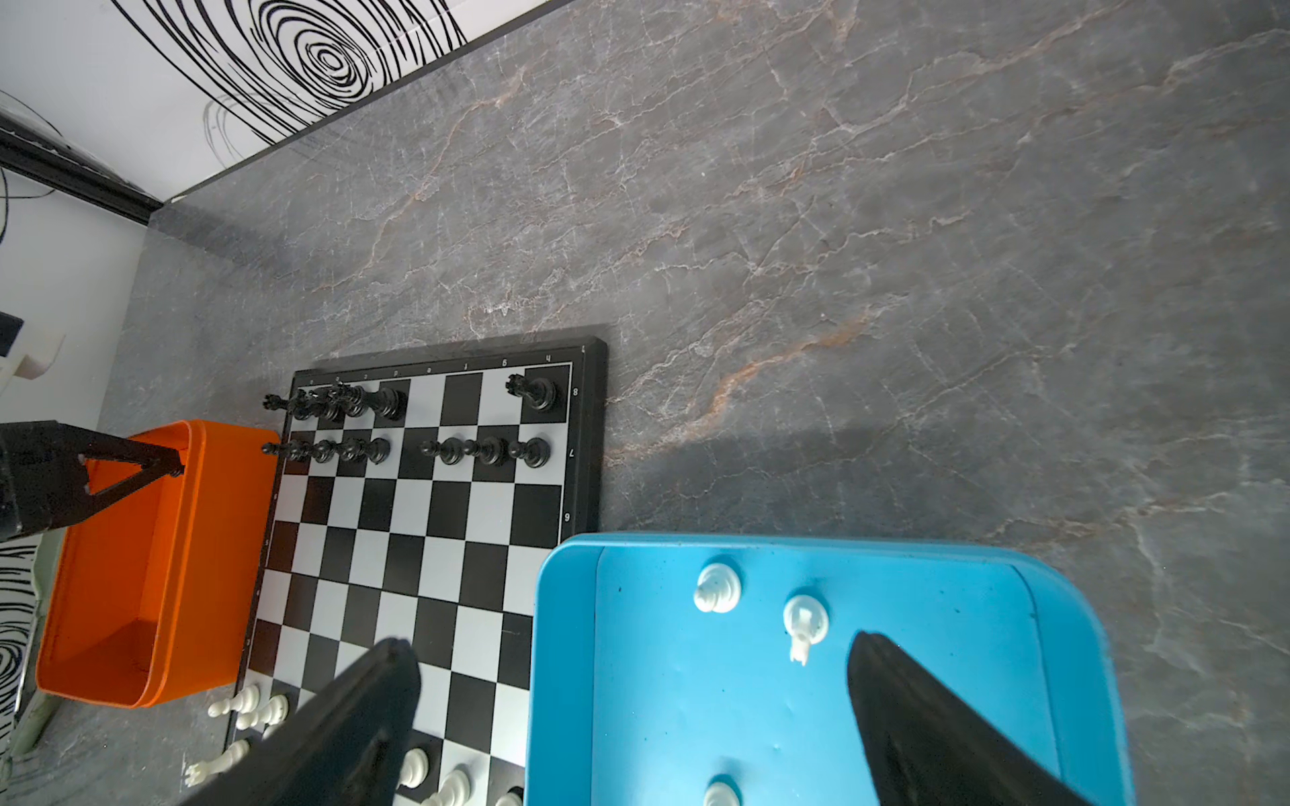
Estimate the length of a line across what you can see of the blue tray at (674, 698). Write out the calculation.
True size ~ 18.1 cm
Edge pixels: (533, 669), (1111, 669)
Size in pixels = 1111 - 533 = 578 px
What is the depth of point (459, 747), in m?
0.236
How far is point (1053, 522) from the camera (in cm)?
17.0
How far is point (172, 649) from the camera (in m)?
0.302
